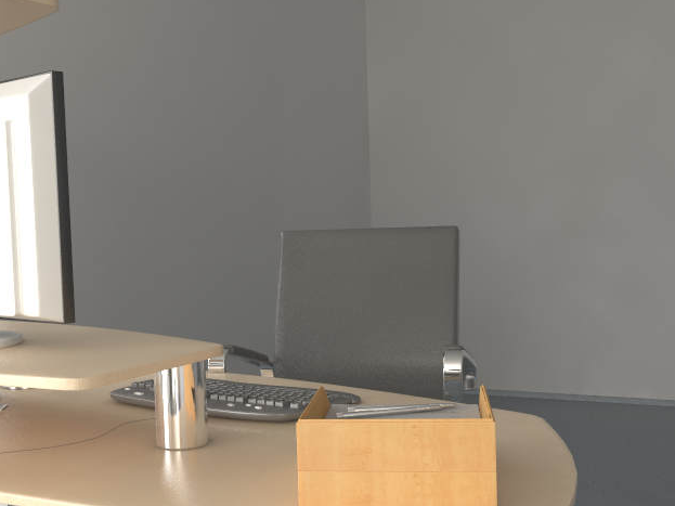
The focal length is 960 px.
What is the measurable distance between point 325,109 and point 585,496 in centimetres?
272

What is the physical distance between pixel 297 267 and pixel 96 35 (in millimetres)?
1678

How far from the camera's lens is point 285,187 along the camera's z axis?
199 inches

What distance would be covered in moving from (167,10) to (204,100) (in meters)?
0.44

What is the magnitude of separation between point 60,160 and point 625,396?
453 cm

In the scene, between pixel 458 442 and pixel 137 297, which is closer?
pixel 458 442

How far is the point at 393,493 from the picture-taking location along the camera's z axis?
1.09 metres

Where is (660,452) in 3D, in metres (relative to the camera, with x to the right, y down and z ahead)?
(1.42, 0.88, 4.26)

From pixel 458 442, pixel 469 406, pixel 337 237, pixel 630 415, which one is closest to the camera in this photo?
pixel 458 442

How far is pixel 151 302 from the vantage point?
402 cm

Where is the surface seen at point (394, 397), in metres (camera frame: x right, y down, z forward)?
(0.11, 0.28, 1.84)

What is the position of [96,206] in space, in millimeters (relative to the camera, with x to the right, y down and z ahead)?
(-940, -182, 3729)

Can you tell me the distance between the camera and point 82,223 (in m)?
3.66

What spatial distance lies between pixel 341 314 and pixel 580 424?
8.94 feet

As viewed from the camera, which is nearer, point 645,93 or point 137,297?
point 137,297

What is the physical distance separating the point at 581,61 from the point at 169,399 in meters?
4.45

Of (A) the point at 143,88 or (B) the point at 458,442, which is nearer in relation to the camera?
(B) the point at 458,442

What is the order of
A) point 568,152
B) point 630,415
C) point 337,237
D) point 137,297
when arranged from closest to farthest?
point 337,237 < point 137,297 < point 630,415 < point 568,152

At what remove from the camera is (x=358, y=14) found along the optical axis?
5875 millimetres

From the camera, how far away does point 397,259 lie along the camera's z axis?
2534 mm

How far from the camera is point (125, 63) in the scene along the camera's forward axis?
3898 mm

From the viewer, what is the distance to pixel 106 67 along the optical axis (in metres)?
3.79

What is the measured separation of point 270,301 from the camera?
4.90 m
